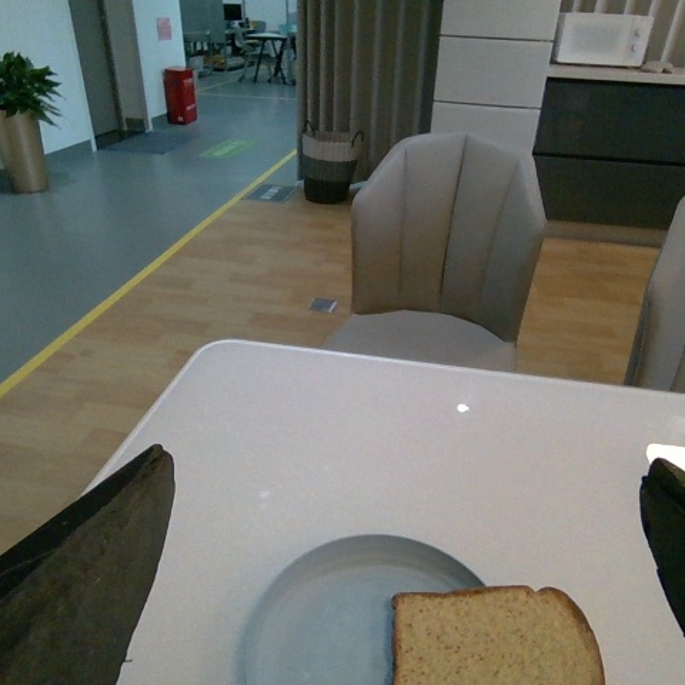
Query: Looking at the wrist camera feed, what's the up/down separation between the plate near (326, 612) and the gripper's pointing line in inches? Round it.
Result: In gripper coordinates, the vertical delta from the gripper's pointing axis to the plate near (326, 612) is 13 inches down.
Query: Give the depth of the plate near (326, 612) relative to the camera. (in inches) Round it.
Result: The distance from the camera to the plate near (326, 612) comes out to 18 inches.
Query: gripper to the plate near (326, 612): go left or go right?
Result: Horizontally, the plate near (326, 612) is offset from the gripper to the left.
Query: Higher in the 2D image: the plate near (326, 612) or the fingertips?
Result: The fingertips are higher in the 2D image.
